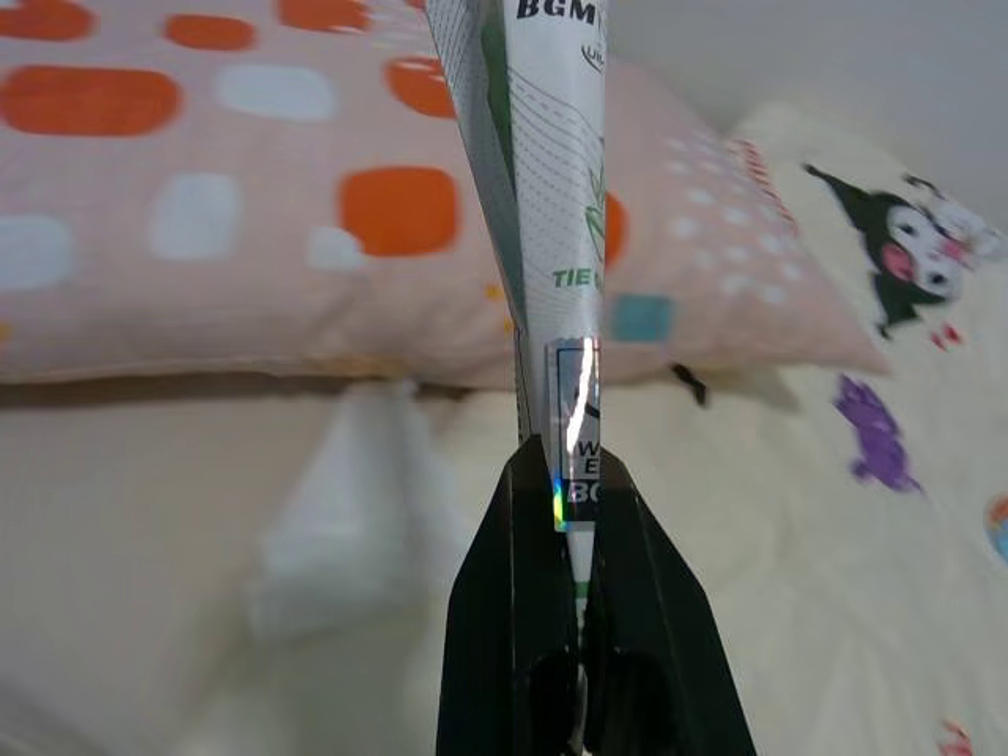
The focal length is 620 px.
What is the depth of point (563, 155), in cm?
7.6
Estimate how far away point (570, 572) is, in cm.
7.2
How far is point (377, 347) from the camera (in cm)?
32.2
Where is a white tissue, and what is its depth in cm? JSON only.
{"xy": [369, 536], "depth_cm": 29.0}
